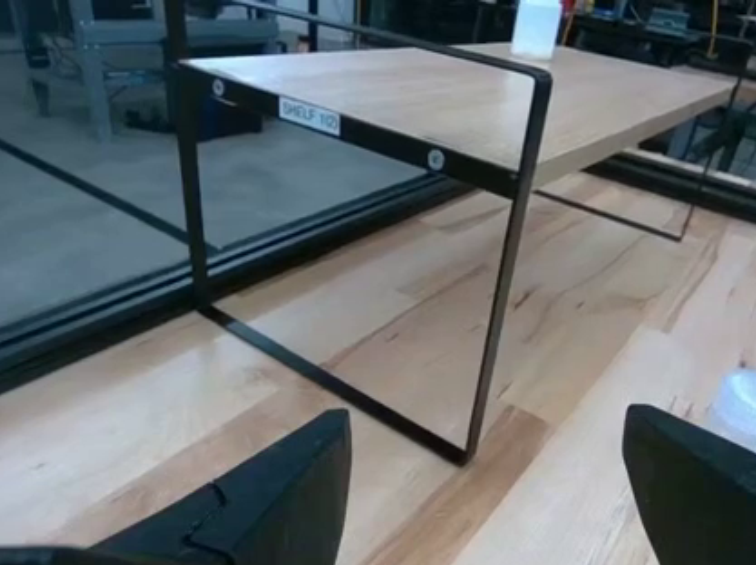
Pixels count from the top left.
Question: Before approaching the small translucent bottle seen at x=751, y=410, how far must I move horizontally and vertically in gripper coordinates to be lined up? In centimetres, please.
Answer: Move the gripper 13.3 centimetres to the right and 6.8 centimetres down.

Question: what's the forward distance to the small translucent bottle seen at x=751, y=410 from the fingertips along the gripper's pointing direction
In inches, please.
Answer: Around 5.5 inches forward.

